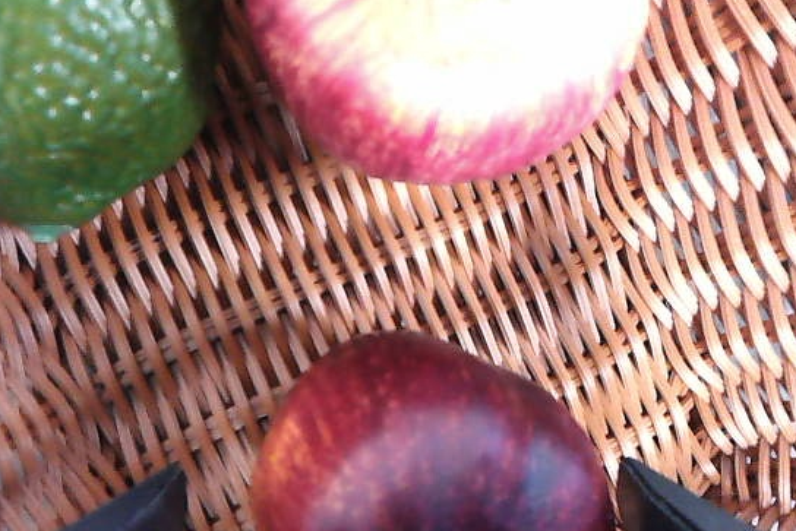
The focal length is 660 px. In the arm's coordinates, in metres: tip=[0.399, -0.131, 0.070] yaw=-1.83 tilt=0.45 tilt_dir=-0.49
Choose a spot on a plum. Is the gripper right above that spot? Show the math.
Plum: at (430, 509)
Where the gripper would land: (409, 480)
Offset right in the image ≈ 0.000 m
Offset up in the image ≈ 0.000 m
Image right, in the arm's axes = (cos(yaw), sin(yaw)) = (cos(-1.83), sin(-1.83)) = (-0.256, -0.967)
Image up, in the arm's axes = (-sin(yaw), cos(yaw)) = (0.967, -0.256)
Move = offset right × image right + offset up × image up = 0.000 × (-0.256, -0.967) + 0.000 × (0.967, -0.256) = (0.000, 0.000) m
New position = tip + move = (0.399, -0.131) + (0.000, 0.000) = (0.399, -0.131) m
Length of the move = √(0.000² + 0.000²) = 0.000 m
Lined up (within 0.02 m)? 0.000 < 0.02, so yes
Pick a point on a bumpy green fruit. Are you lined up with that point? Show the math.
Bumpy green fruit: at (57, 95)
Where the gripper would land: (409, 480)
Offset right in the image ≈ -0.056 m
Offset up in the image ≈ 0.064 m
Image right, in the arm's axes = (cos(yaw), sin(yaw)) = (cos(-1.83), sin(-1.83)) = (-0.256, -0.967)
Image up, in the arm's axes = (-sin(yaw), cos(yaw)) = (0.967, -0.256)
Move = offset right × image right + offset up × image up = -0.056 × (-0.256, -0.967) + 0.064 × (0.967, -0.256) = (0.076, 0.038) m
New position = tip + move = (0.399, -0.131) + (0.076, 0.038) = (0.475, -0.093) m
Length of the move = √(0.076² + 0.038²) = 0.085 m
Lined up (within 0.02 m)? 0.085 ≥ 0.02, so no
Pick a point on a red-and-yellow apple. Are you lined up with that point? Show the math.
Red-and-yellow apple: at (451, 65)
Where the gripper would land: (409, 480)
Offset right in the image ≈ 0.003 m
Offset up in the image ≈ 0.064 m
Image right, in the arm's axes = (cos(yaw), sin(yaw)) = (cos(-1.83), sin(-1.83)) = (-0.256, -0.967)
Image up, in the arm's axes = (-sin(yaw), cos(yaw)) = (0.967, -0.256)
Move = offset right × image right + offset up × image up = 0.003 × (-0.256, -0.967) + 0.064 × (0.967, -0.256) = (0.061, -0.019) m
New position = tip + move = (0.399, -0.131) + (0.061, -0.019) = (0.460, -0.150) m
Length of the move = √(0.061² + (-0.019)²) = 0.064 m
Lined up (within 0.02 m)? 0.064 ≥ 0.02, so no
